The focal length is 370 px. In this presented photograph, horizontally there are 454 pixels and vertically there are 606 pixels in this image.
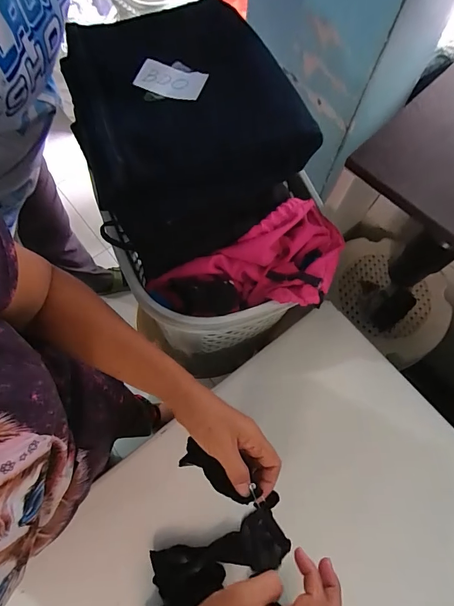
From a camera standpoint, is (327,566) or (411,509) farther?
(411,509)

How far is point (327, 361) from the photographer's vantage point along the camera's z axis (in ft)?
2.011

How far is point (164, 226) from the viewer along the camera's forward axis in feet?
1.472

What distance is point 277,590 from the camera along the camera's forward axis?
0.282m

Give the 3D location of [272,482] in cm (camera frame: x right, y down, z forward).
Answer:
(4.3, 17.1, 34.2)

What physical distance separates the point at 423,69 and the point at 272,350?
567mm

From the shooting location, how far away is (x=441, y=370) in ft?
3.667

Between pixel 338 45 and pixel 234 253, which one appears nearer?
pixel 234 253

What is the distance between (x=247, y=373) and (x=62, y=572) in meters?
0.394

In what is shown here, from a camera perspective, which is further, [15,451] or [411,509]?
[411,509]

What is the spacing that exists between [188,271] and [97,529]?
39.9 cm

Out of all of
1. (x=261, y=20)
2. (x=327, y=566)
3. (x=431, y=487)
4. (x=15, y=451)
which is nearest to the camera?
(x=15, y=451)

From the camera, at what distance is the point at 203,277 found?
504 millimetres

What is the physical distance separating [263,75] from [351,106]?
284 mm

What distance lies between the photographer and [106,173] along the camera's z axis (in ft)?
1.302

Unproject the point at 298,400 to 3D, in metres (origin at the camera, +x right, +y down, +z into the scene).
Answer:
(0.114, 0.161, 0.599)

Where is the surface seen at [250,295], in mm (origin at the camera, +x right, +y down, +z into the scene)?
(32, -9, 524)

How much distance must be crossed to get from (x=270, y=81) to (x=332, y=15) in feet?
0.865

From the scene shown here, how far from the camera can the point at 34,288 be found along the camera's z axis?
0.341 m

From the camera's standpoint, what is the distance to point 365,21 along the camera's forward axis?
1.884 ft

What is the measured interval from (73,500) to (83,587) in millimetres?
174

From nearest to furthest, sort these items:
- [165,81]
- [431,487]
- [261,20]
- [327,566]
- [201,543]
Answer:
[327,566] → [165,81] → [201,543] → [431,487] → [261,20]

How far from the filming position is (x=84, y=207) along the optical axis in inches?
61.61
